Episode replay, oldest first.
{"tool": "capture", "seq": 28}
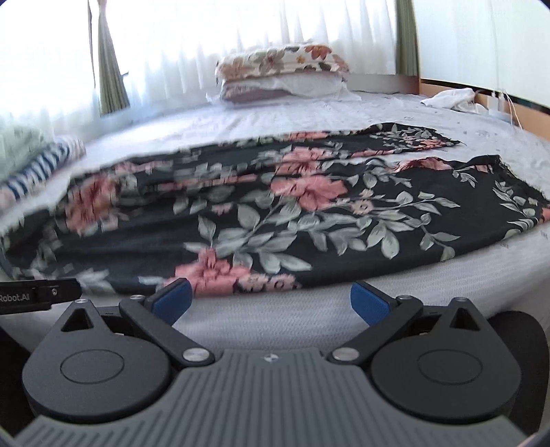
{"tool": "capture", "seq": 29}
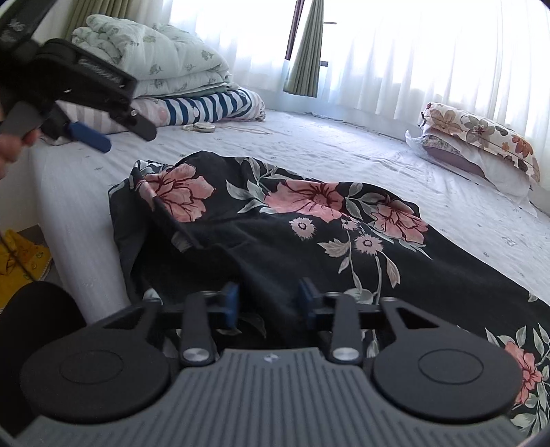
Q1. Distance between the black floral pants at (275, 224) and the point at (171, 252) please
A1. 0.3 feet

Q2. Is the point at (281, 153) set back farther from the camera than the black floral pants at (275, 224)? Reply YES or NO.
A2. YES

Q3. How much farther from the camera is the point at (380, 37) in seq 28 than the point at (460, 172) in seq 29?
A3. 1.4 feet

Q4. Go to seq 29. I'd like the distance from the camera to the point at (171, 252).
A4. 0.5 feet

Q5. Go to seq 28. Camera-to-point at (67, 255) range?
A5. 0.8 feet

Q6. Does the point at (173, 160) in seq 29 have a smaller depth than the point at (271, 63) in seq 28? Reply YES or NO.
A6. YES

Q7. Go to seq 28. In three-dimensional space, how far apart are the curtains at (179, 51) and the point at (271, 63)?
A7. 2.8 feet

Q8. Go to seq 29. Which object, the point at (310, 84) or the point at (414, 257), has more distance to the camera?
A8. the point at (310, 84)

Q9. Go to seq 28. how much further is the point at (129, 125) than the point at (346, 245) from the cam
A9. 4.8 feet

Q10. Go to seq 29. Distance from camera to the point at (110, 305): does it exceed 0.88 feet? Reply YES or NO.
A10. NO

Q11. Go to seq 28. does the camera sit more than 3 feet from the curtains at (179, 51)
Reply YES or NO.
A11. YES

